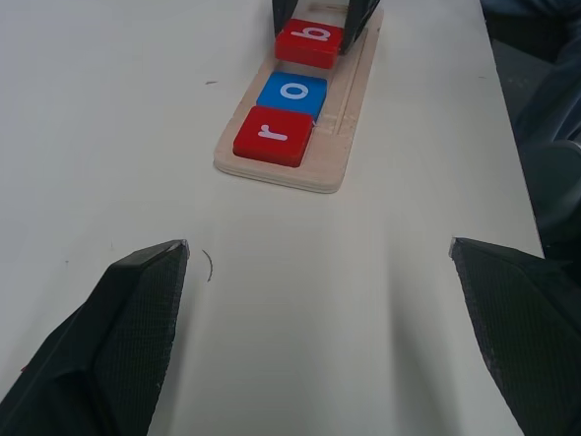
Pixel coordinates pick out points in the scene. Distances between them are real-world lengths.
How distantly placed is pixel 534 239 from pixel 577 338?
0.109 meters

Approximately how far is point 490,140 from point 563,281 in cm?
14.0

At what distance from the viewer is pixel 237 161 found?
16.4cm

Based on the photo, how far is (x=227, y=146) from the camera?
0.171 metres

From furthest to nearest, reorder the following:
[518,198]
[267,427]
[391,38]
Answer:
[391,38], [518,198], [267,427]

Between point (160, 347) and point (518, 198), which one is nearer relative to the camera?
point (160, 347)

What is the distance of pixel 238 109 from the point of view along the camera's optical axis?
186 millimetres

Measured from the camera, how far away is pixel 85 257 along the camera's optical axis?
142 mm

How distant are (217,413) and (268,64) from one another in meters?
0.171

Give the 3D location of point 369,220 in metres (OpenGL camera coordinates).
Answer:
(0.033, -0.001, -0.161)

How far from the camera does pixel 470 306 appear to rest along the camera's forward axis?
3.76 inches

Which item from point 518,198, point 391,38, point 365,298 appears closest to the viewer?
point 365,298

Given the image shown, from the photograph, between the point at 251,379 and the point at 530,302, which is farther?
the point at 251,379

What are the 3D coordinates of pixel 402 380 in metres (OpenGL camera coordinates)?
(0.035, -0.051, -0.120)

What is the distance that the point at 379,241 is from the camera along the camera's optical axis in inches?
6.07

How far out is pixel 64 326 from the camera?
0.210 ft

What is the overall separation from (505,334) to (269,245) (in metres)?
0.090

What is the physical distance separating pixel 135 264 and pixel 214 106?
14.0cm

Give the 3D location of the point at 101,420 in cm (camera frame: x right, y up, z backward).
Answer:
(-3.0, -3.3, -6.1)

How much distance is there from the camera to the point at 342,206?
16.6 cm

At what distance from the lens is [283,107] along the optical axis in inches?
6.91

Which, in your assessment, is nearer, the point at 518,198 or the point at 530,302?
the point at 530,302

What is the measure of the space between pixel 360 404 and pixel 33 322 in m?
0.110
